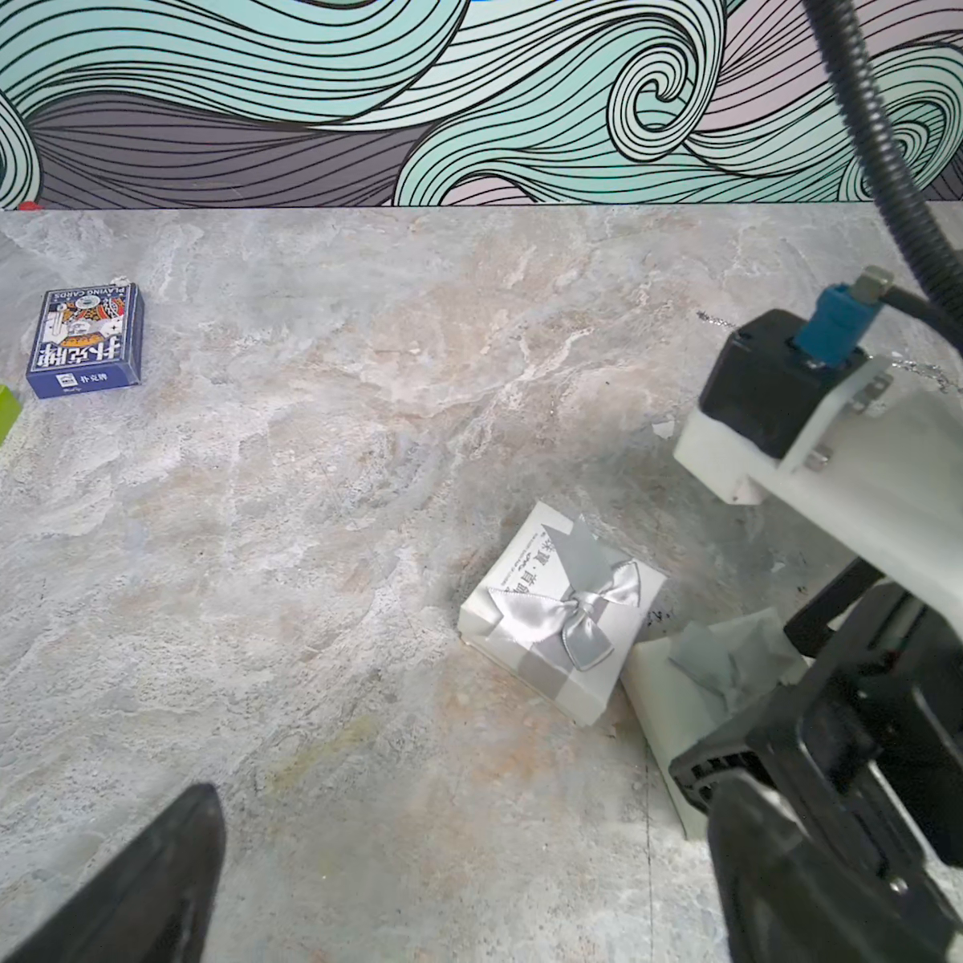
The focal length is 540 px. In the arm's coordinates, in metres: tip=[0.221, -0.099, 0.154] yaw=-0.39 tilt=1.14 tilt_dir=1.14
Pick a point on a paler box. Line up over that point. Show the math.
Paler box: at (671, 700)
Spot straight below the gripper: (433, 883)
Error right in the picture ≈ 0.101 m
Error up in the picture ≈ 0.060 m
Picture right, in the arm's axes = (cos(yaw), sin(yaw)) = (cos(-0.39), sin(-0.39)) = (0.925, -0.380)
Picture up, in the arm's axes = (-sin(yaw), cos(yaw)) = (0.380, 0.925)
Move = error right × picture right + error up × picture up = 0.101 × (0.925, -0.380) + 0.060 × (0.380, 0.925) = (0.116, 0.017) m
Target = tip + move = (0.221, -0.099) + (0.116, 0.017) = (0.337, -0.082) m
Length of the move = √(0.116² + 0.017²) = 0.117 m
Lined up already (within 0.02 m)? 0.117 ≥ 0.02, so no
